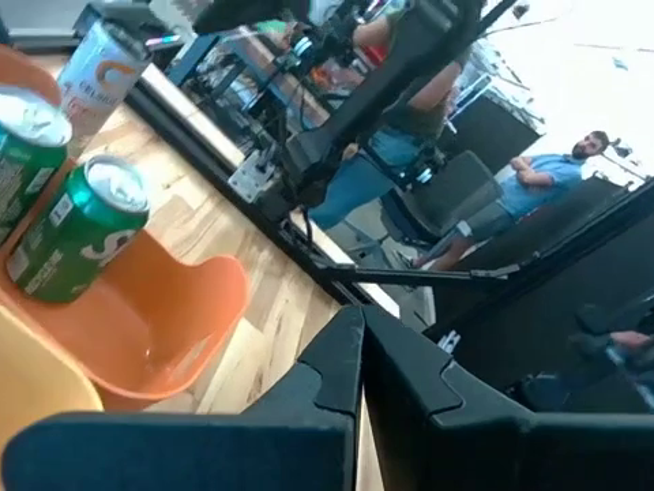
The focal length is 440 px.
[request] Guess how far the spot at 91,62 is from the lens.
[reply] 409 mm.
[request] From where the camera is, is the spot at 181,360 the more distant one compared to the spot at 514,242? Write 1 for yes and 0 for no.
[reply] 0
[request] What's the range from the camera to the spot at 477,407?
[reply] 59 mm.
